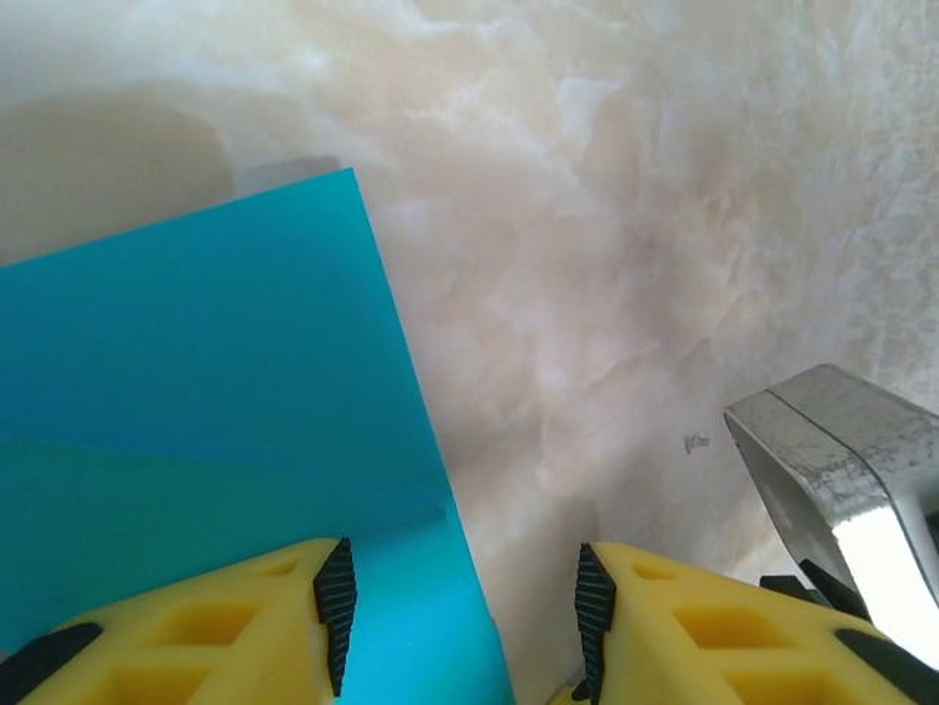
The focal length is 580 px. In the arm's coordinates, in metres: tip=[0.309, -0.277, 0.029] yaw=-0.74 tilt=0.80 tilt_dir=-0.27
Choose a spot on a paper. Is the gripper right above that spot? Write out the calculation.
Paper: pixel (220, 351)
Where the gripper would land: (410, 539)
Error right in the image ≈ -0.032 m
Error up in the image ≈ 0.036 m
Image right, in the arm's axes = (cos(yaw), sin(yaw)) = (cos(-0.74), sin(-0.74)) = (0.738, -0.674)
Image up, in the arm's axes = (-sin(yaw), cos(yaw)) = (0.674, 0.738)
Move = error right × image right + error up × image up = -0.032 × (0.738, -0.674) + 0.036 × (0.674, 0.738) = (0.001, 0.048) m
Goal = tip + move = (0.309, -0.277) + (0.001, 0.048) = (0.310, -0.229) m
Distance to move = √(0.001² + 0.048²) = 0.048 m
Lined up (within 0.02 m)? 0.048 ≥ 0.02, so no
